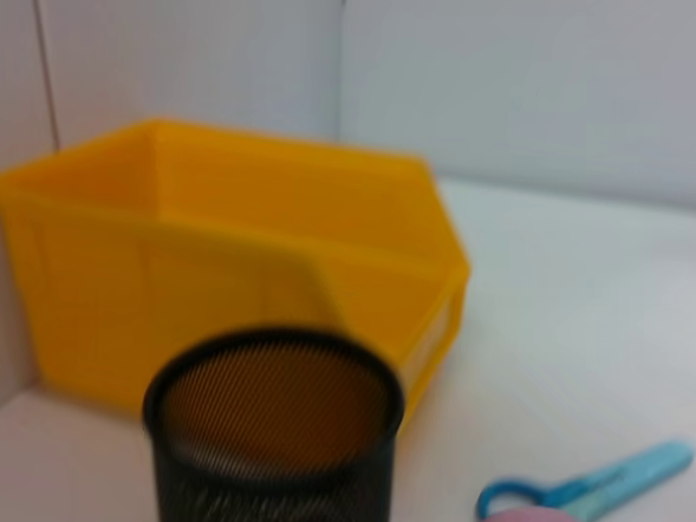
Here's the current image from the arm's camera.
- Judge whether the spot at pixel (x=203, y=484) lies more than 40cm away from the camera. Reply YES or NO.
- NO
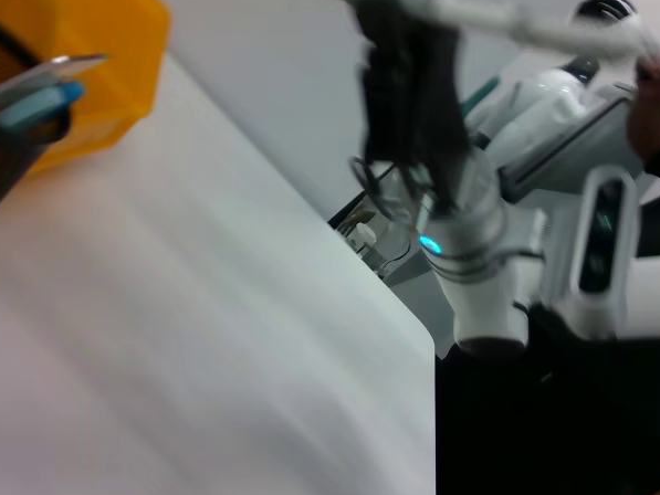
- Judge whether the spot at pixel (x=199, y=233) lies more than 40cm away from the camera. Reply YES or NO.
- YES
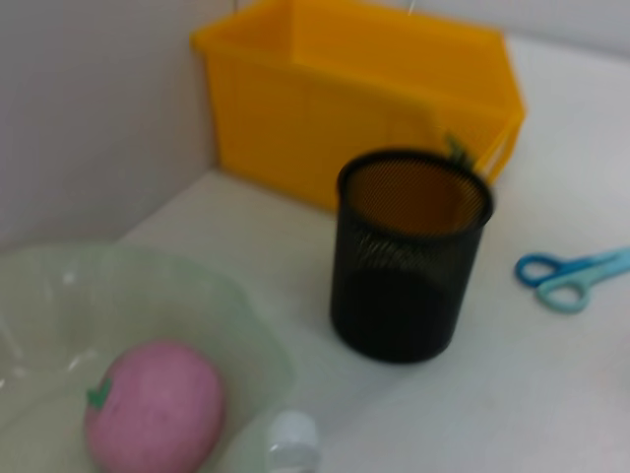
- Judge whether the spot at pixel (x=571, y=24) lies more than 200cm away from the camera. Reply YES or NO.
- NO
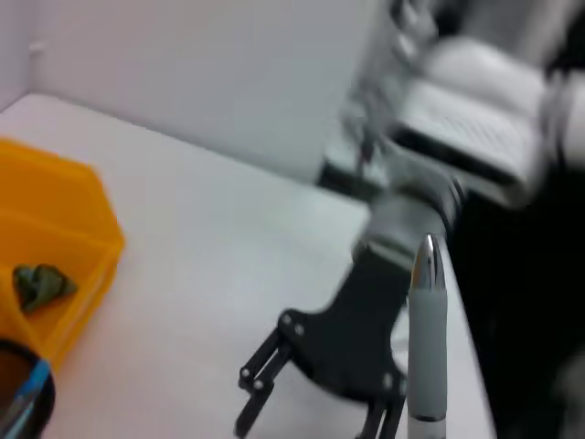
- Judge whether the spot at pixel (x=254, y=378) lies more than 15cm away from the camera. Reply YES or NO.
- YES
